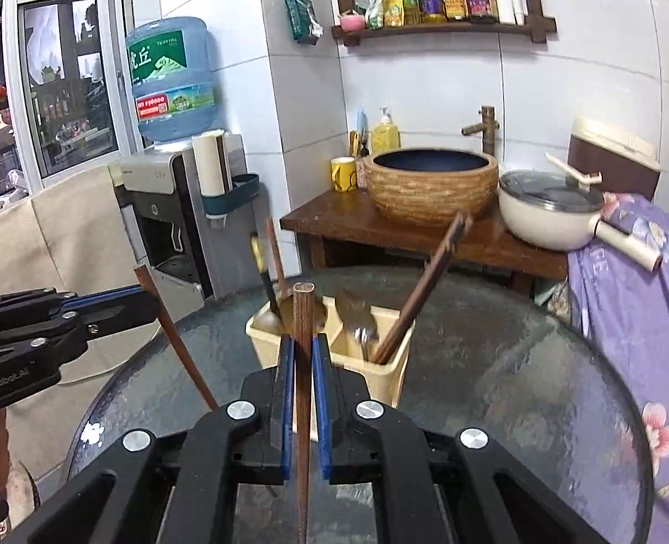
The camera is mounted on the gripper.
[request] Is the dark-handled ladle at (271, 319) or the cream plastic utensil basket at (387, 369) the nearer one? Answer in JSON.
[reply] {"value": "cream plastic utensil basket"}
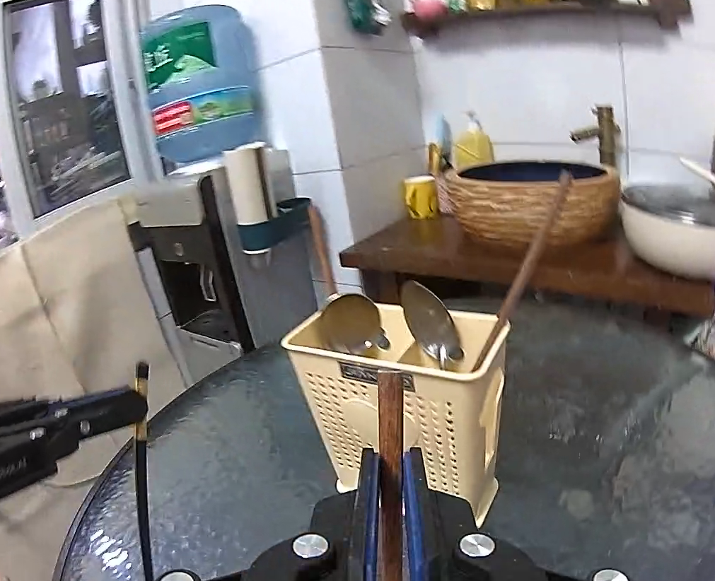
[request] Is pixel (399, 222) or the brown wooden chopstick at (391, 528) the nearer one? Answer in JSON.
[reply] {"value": "brown wooden chopstick at (391, 528)"}
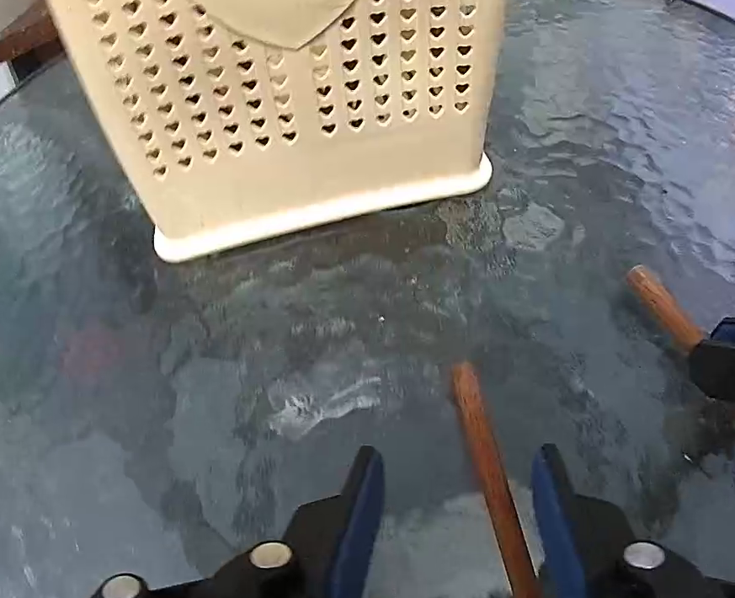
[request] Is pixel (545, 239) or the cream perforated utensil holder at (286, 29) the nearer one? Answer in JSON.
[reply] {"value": "cream perforated utensil holder at (286, 29)"}
